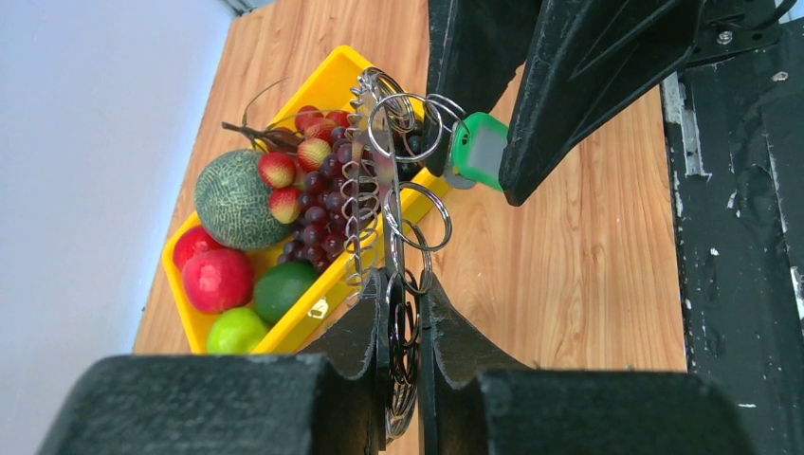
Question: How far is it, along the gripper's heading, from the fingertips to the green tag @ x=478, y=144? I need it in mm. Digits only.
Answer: 25

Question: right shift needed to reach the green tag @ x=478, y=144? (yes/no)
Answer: Yes

